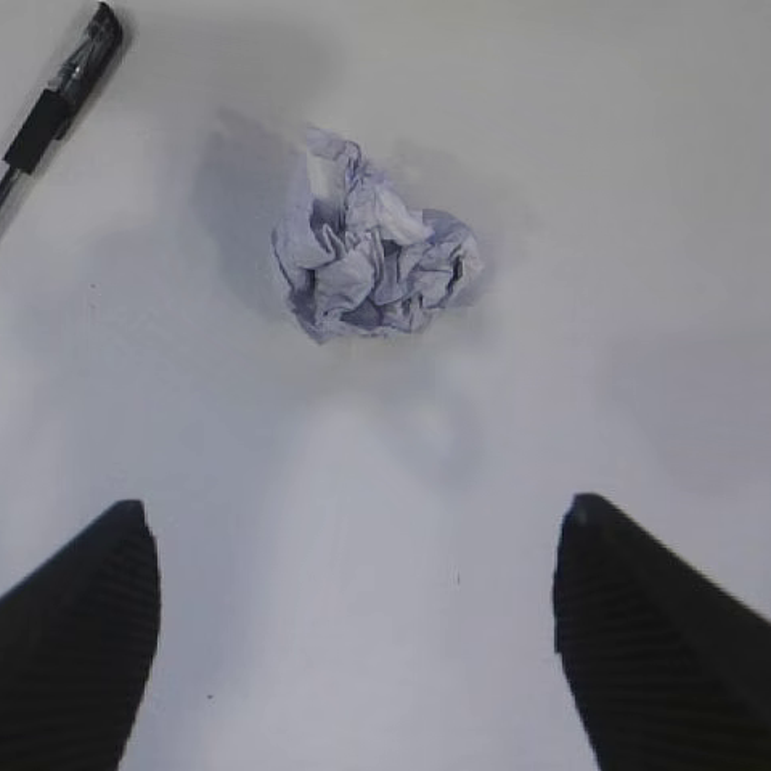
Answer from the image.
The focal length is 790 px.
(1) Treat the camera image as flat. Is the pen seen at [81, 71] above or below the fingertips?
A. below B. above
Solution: B. above
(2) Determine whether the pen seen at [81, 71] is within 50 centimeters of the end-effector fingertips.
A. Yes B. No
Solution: A. Yes
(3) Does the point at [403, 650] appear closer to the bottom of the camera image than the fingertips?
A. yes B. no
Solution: A. yes
